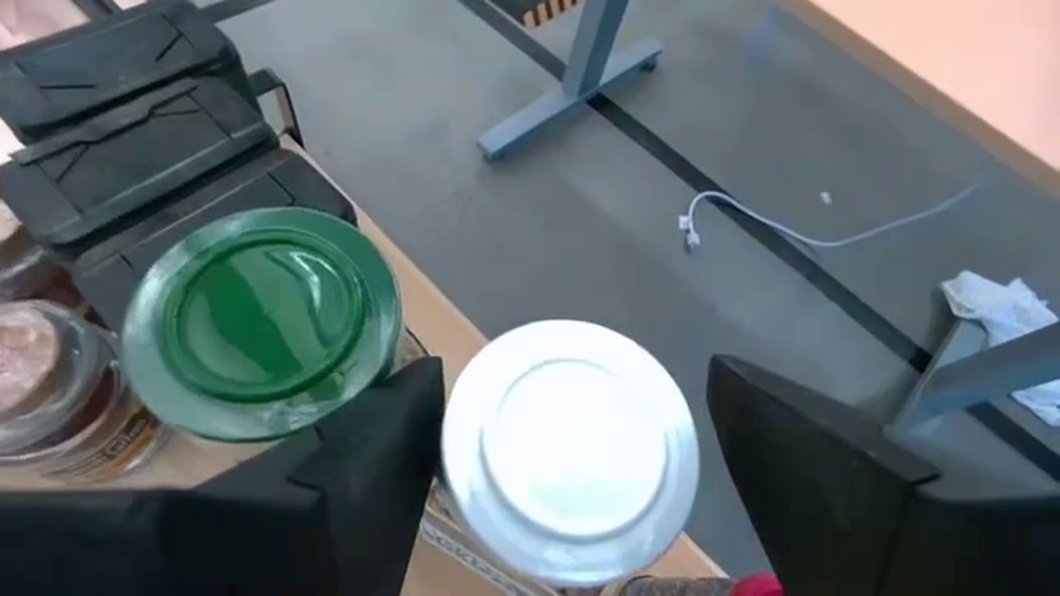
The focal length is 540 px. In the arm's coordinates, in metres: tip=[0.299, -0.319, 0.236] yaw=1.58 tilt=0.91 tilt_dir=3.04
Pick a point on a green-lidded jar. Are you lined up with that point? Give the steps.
Green-lidded jar: at (262, 330)
Going straight down, the gripper lands at: (580, 384)
Gap right in the image ~ -0.058 m
Gap up in the image ~ 0.000 m
Image right, in the arm's axes = (cos(yaw), sin(yaw)) = (cos(1.58), sin(1.58)) = (-0.009, 1.000)
Image up, in the arm's axes = (-sin(yaw), cos(yaw)) = (-1.000, -0.009)
Move = gap right * image right + gap up * image up = -0.058 * (-0.009, 1.000) + 0.000 * (-1.000, -0.009) = (0.001, -0.058) m
New position = tip + move = (0.299, -0.319) + (0.001, -0.058) = (0.300, -0.377) m
Distance to move = sqrt(0.001**2 + (-0.058)**2) = 0.058 m
Lined up (within 0.02 m)? 0.058 >= 0.02, so no
